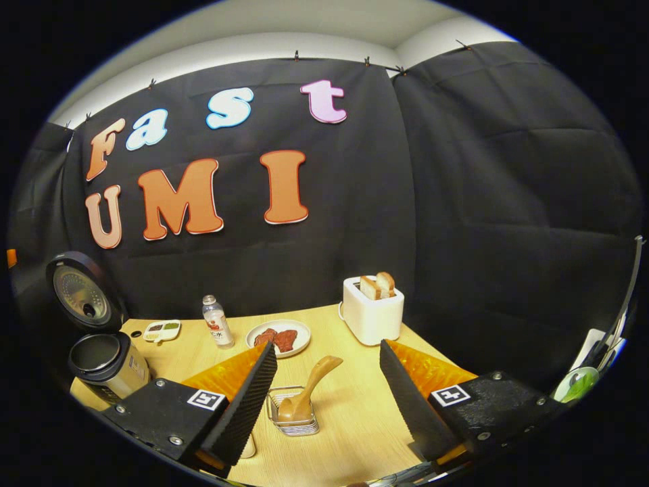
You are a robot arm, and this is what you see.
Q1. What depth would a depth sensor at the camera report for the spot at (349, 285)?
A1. Seen from the camera, the spot at (349, 285) lies at a depth of 61.5 cm.

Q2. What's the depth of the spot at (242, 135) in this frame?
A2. From the viewpoint of this photo, the spot at (242, 135) is 69.2 cm away.

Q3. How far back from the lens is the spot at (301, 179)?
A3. From the lens, the spot at (301, 179) is about 78.1 cm away.

